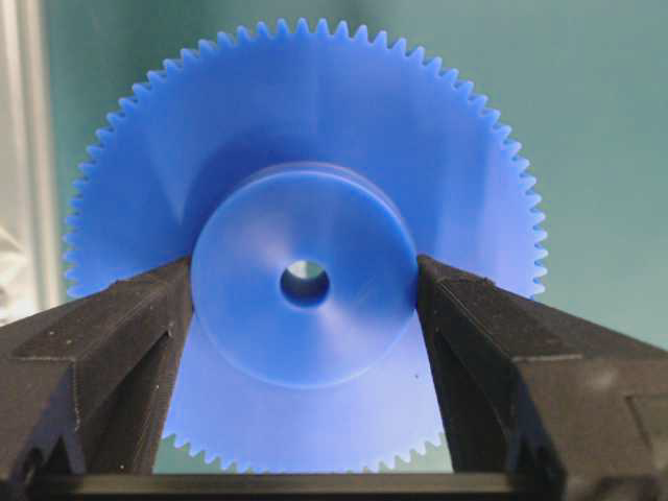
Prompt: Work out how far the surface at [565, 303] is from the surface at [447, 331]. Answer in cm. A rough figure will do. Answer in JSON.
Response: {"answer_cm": 14}

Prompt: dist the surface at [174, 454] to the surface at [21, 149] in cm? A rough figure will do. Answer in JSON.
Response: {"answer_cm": 13}

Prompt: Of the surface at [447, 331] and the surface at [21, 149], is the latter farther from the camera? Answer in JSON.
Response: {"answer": true}

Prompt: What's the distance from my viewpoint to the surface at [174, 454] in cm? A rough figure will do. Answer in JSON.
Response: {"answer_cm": 26}

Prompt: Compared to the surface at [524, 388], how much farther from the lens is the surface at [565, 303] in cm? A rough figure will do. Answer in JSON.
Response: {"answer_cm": 17}

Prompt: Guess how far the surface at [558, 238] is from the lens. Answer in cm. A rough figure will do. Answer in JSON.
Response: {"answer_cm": 26}

